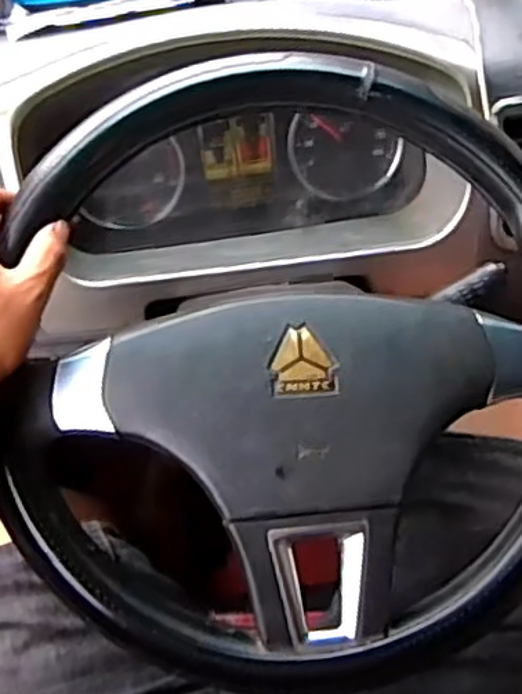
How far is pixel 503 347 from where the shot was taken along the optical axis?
532 millimetres

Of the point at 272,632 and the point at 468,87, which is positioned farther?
the point at 468,87

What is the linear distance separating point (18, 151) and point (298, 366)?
11.17 inches

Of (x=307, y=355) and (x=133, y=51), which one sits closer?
(x=307, y=355)

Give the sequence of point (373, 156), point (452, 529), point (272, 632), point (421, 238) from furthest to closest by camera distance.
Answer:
1. point (373, 156)
2. point (421, 238)
3. point (452, 529)
4. point (272, 632)

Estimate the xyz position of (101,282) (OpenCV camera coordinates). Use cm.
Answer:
(-13.4, -5.4, 68.7)

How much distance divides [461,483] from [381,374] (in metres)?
0.17

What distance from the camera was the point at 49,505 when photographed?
0.50 metres

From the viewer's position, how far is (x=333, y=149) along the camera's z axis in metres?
0.76

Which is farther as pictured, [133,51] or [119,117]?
[133,51]

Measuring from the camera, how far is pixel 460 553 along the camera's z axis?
24.12 inches

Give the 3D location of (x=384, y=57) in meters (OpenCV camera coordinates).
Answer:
(0.098, -0.229, 0.646)

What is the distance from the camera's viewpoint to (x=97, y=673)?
1.941ft

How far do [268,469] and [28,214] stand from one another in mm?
219

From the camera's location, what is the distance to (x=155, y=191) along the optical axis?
0.75 m

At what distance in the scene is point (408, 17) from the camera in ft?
2.27

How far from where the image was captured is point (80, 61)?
0.64 meters

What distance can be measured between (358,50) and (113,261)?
26.6 centimetres

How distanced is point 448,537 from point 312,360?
20.4 centimetres

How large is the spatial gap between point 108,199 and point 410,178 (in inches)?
10.94

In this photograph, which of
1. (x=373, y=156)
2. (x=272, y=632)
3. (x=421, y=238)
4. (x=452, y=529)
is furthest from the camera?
(x=373, y=156)

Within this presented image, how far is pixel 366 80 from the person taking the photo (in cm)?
54.2

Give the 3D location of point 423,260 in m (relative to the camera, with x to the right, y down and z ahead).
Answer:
(0.139, -0.074, 0.692)
